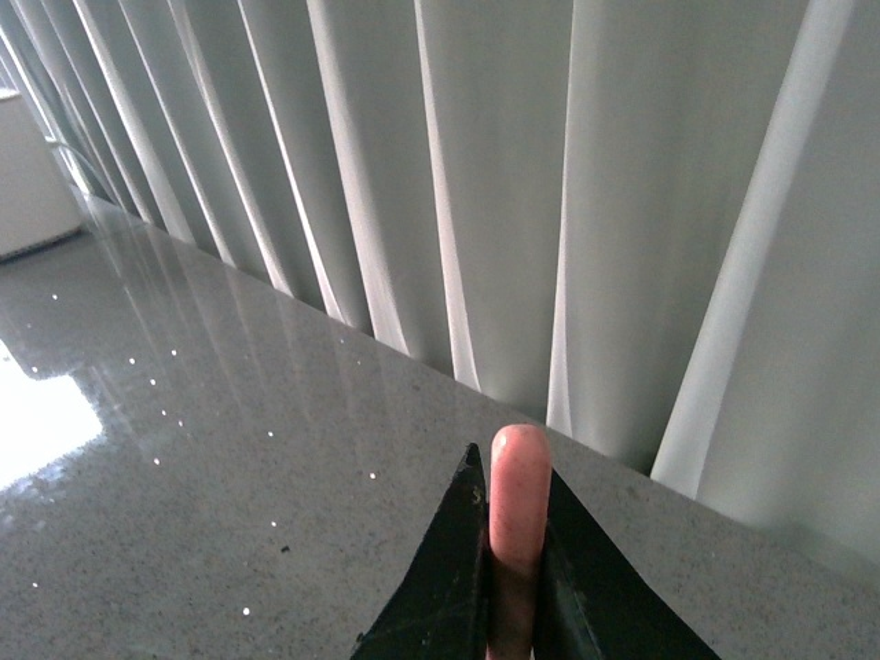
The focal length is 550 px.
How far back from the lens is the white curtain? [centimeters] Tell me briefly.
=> About 42.3 centimeters.
